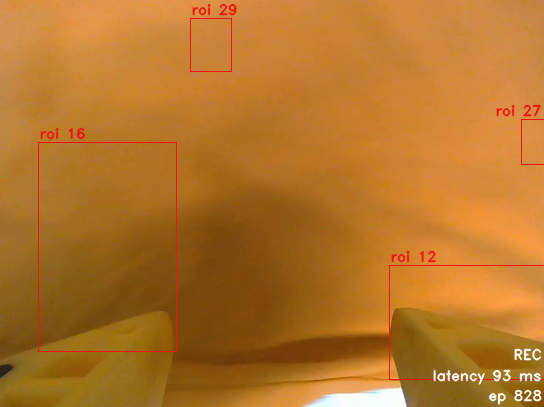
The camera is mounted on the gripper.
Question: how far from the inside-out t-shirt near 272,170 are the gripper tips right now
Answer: 0.10 m

